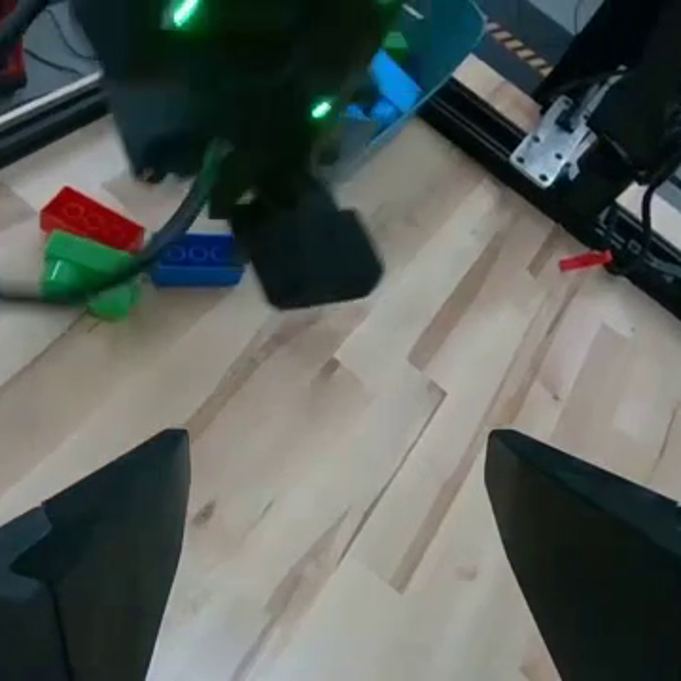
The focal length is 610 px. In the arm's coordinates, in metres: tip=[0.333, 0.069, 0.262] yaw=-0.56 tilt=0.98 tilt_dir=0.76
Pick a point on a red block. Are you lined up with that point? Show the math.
Red block: at (93, 216)
Where the gripper would land, going straight down: (132, 650)
Offset right in the picture ≈ -0.068 m
Offset up in the picture ≈ 0.267 m
Picture right, in the arm's axes = (cos(yaw), sin(yaw)) = (cos(-0.56), sin(-0.56)) = (0.847, -0.531)
Picture up, in the arm's axes = (-sin(yaw), cos(yaw)) = (0.531, 0.847)
Move = offset right · picture right + offset up · picture up = -0.068 · (0.847, -0.531) + 0.267 · (0.531, 0.847) = (0.084, 0.262) m
New position = tip + move = (0.333, 0.069) + (0.084, 0.262) = (0.417, 0.331) m
Length of the move = √(0.084² + 0.262²) = 0.275 m
Lined up (within 0.02 m)? 0.275 ≥ 0.02, so no
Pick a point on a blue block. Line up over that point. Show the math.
Blue block: at (195, 260)
Where the gripper would land, going straight down: (132, 650)
Offset right in the picture ≈ 0.006 m
Offset up in the picture ≈ 0.250 m
Picture right, in the arm's axes = (cos(yaw), sin(yaw)) = (cos(-0.56), sin(-0.56)) = (0.847, -0.531)
Picture up, in the arm's axes = (-sin(yaw), cos(yaw)) = (0.531, 0.847)
Move = offset right · picture right + offset up · picture up = 0.006 · (0.847, -0.531) + 0.250 · (0.531, 0.847) = (0.138, 0.209) m
New position = tip + move = (0.333, 0.069) + (0.138, 0.209) = (0.471, 0.278) m
Length of the move = √(0.138² + 0.209²) = 0.250 m
Lined up before moving (within 0.02 m)? 0.250 ≥ 0.02, so no
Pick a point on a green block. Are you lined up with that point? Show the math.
Green block: at (80, 279)
Where the gripper would land, going straight down: (132, 650)
Offset right in the picture ≈ -0.067 m
Offset up in the picture ≈ 0.212 m
Picture right, in the arm's axes = (cos(yaw), sin(yaw)) = (cos(-0.56), sin(-0.56)) = (0.847, -0.531)
Picture up, in the arm's axes = (-sin(yaw), cos(yaw)) = (0.531, 0.847)
Move = offset right · picture right + offset up · picture up = -0.067 · (0.847, -0.531) + 0.212 · (0.531, 0.847) = (0.056, 0.215) m
New position = tip + move = (0.333, 0.069) + (0.056, 0.215) = (0.389, 0.284) m
Length of the move = √(0.056² + 0.215²) = 0.222 m
Lined up (within 0.02 m)? 0.222 ≥ 0.02, so no
